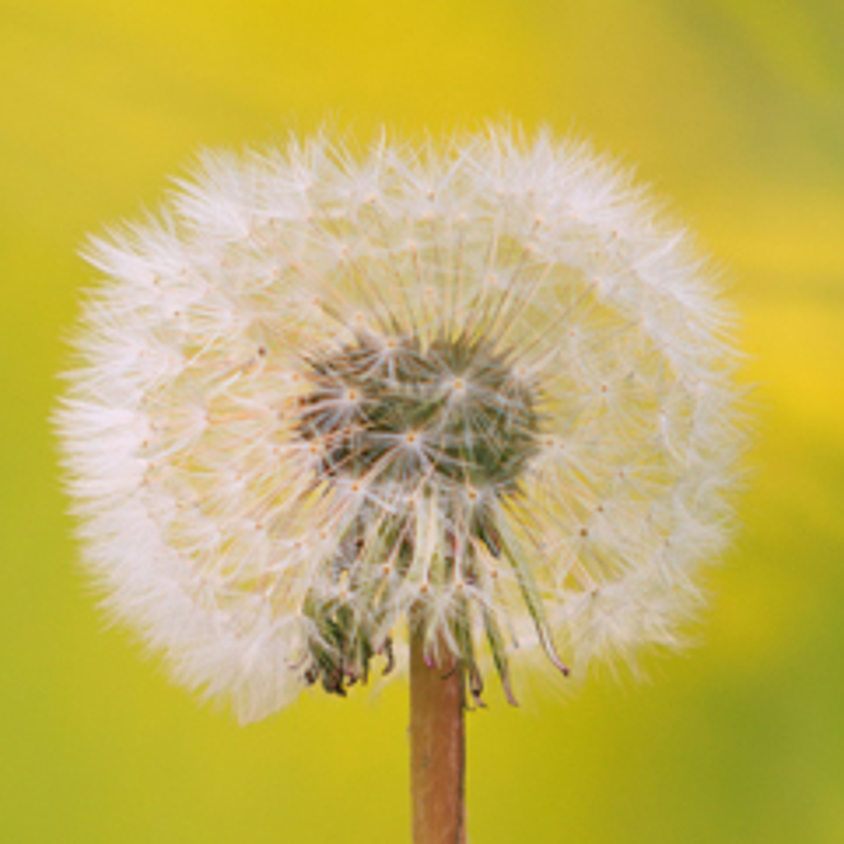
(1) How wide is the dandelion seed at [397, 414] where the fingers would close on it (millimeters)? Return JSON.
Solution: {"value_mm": 42}
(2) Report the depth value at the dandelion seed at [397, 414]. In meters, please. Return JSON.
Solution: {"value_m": 0.202}
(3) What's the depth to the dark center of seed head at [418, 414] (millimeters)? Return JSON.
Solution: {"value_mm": 200}
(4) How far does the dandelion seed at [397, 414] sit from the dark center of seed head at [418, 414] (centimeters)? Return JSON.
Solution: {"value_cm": 0.2}
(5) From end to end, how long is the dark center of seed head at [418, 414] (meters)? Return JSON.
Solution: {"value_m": 0.015}
